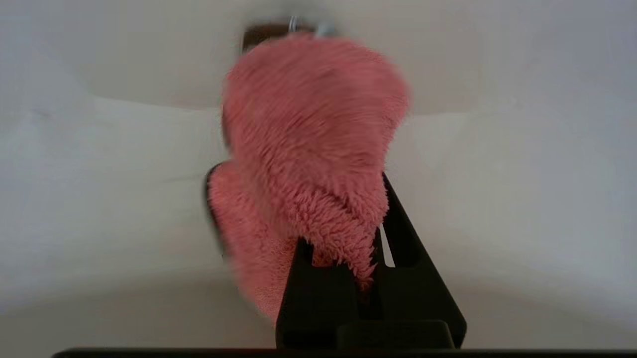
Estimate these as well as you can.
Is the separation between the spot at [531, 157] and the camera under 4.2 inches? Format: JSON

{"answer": false}

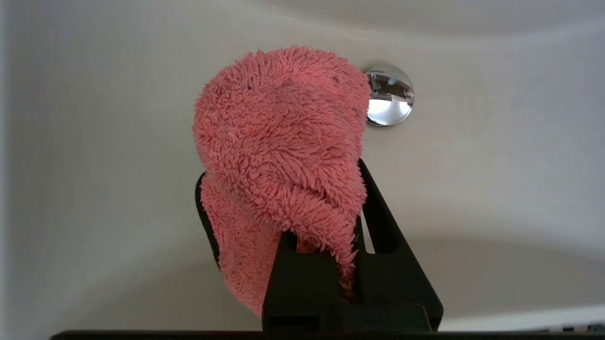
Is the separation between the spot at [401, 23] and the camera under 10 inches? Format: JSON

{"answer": false}

